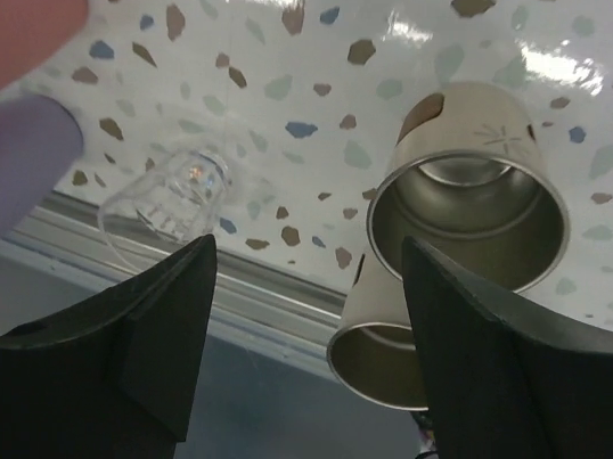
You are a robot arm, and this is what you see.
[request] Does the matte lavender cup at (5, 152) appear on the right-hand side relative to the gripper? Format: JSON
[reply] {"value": false}
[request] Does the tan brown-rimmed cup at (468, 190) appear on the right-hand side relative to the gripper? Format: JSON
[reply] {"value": true}
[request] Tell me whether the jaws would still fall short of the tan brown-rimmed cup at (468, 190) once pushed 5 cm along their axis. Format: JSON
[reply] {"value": true}
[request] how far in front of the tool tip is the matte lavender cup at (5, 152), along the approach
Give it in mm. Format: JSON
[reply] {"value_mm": 107}
